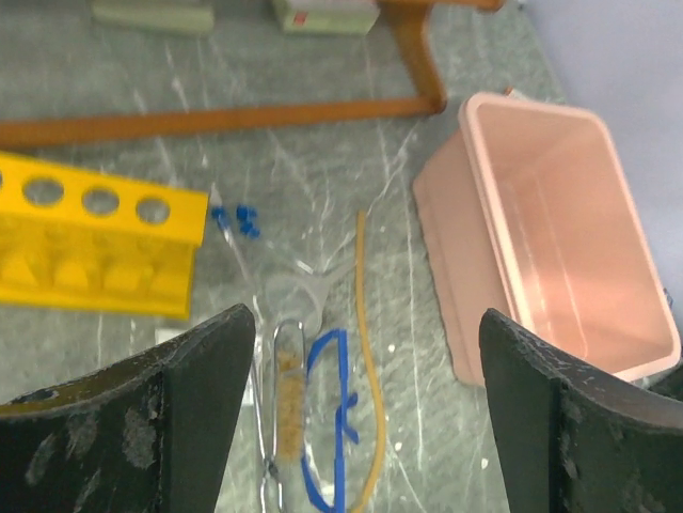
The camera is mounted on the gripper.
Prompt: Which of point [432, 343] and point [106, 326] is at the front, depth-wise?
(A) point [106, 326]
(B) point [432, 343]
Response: A

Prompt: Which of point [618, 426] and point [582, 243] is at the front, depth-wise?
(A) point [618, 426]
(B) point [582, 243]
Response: A

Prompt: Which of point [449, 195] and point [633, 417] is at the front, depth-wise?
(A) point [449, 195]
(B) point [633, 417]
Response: B

